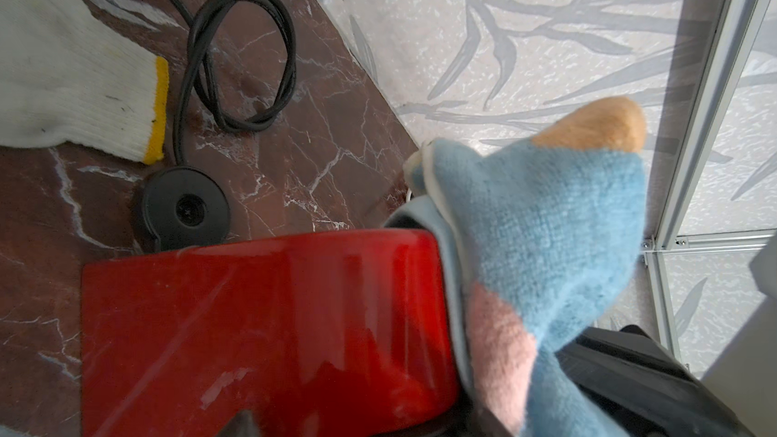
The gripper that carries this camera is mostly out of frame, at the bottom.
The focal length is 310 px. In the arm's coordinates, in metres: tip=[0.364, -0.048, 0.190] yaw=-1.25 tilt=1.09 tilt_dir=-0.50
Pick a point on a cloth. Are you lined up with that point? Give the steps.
Cloth: at (36, 78)
Going straight down, the gripper lands at: (363, 424)
Offset right in the image: about -0.066 m
Offset up in the image: about 0.147 m
Image right, in the arm's axes = (cos(yaw), sin(yaw)) = (cos(-1.25), sin(-1.25)) = (0.315, -0.949)
Image up, in the arm's axes = (-sin(yaw), cos(yaw)) = (0.949, 0.315)
Move = offset right * image right + offset up * image up = -0.066 * (0.315, -0.949) + 0.147 * (0.949, 0.315) = (0.119, 0.109) m
New position = tip + move = (0.364, -0.048) + (0.119, 0.109) = (0.483, 0.061) m
Length of the move = sqrt(0.119^2 + 0.109^2) = 0.161 m
Lined up (within 0.02 m)? 0.161 >= 0.02, so no
